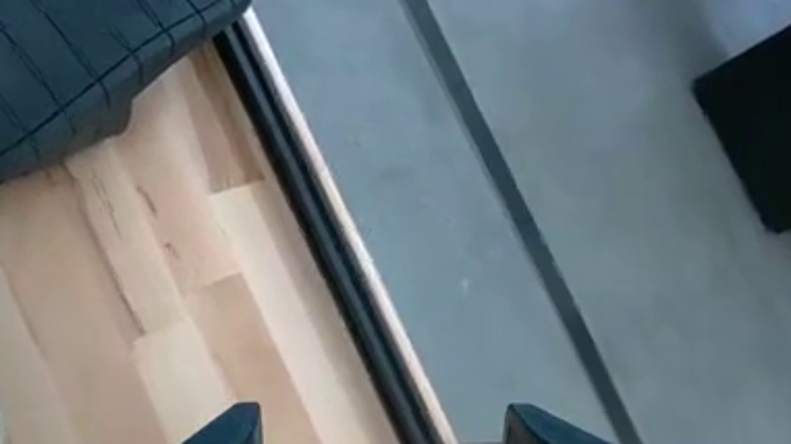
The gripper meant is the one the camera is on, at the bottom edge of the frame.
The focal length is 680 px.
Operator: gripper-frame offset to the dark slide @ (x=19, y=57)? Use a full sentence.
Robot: The hand-frame displacement from the fingertips to the dark slide @ (x=19, y=57) is 17.3 centimeters left, 5.8 centimeters up and 27.0 centimeters forward.
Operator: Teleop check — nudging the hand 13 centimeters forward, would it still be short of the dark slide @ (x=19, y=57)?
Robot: yes
